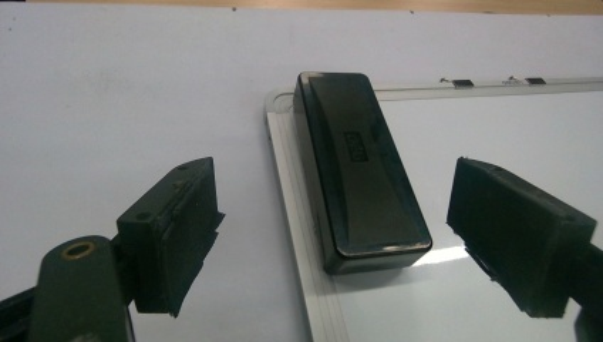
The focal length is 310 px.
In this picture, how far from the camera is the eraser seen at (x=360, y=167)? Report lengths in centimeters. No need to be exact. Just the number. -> 16
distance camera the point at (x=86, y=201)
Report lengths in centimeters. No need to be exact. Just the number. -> 17
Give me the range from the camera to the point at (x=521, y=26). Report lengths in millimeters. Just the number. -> 364
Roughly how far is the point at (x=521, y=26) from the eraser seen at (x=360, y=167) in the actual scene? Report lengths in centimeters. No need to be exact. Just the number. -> 35
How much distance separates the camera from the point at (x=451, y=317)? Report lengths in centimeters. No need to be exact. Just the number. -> 16
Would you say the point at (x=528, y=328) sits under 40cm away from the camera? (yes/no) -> yes
